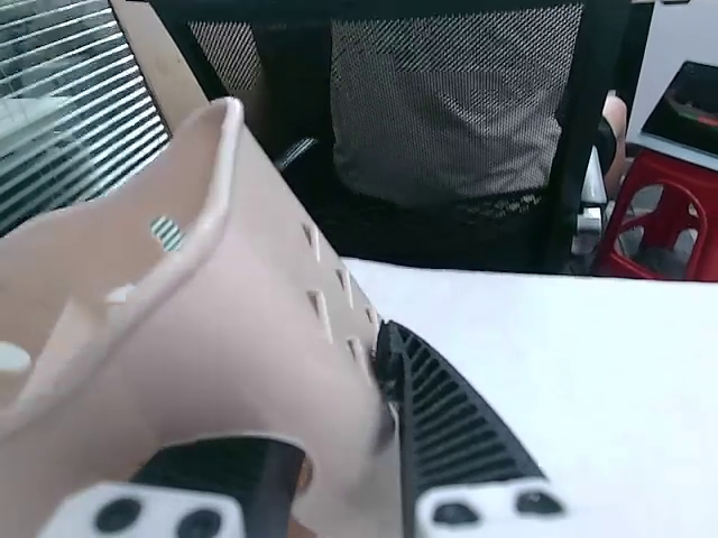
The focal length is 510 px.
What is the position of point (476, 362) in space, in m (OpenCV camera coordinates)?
(0.086, 0.070, 0.354)

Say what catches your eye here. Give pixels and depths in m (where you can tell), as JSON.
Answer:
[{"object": "chair", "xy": [449, 113], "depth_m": 0.487}, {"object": "basket", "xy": [168, 326]}]

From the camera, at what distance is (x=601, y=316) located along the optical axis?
36.8 cm

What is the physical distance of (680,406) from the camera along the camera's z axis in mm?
306

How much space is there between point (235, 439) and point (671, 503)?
0.884ft

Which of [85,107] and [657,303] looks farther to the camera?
[85,107]

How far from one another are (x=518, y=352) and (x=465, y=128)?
0.776 feet

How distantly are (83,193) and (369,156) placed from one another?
49.3 centimetres

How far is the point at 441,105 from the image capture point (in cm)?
48.5

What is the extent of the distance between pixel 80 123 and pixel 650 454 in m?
0.851

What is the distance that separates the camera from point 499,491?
0.078 m

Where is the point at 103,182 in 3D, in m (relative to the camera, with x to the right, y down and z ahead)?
(-0.403, -0.129, 0.828)

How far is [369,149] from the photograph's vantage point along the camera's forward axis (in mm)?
564

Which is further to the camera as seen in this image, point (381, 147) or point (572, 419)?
point (381, 147)

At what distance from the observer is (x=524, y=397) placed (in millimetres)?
328

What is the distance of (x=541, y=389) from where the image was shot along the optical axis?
1.083 feet

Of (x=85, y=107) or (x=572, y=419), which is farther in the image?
(x=85, y=107)

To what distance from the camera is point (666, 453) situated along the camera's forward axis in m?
0.285
